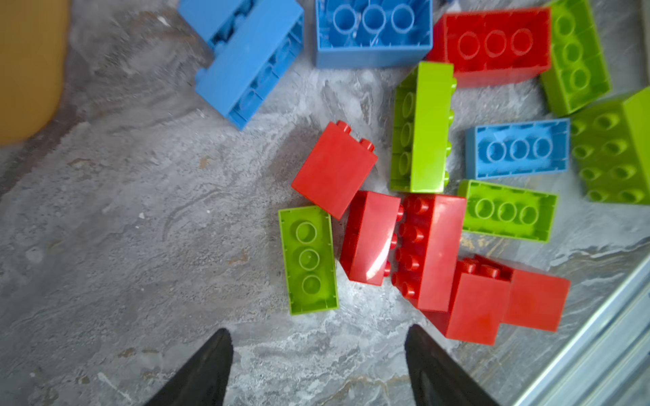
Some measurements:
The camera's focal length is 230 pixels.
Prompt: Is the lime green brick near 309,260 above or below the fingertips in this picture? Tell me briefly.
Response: In the picture, the lime green brick near 309,260 is above the fingertips.

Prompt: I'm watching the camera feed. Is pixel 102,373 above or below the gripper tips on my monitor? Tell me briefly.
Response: Pixel 102,373 appears below the gripper tips in the photo.

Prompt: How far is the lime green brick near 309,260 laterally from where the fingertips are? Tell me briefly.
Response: 4 millimeters left to line up with the lime green brick near 309,260.

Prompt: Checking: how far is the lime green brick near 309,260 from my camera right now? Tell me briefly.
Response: The depth is 147 millimeters.

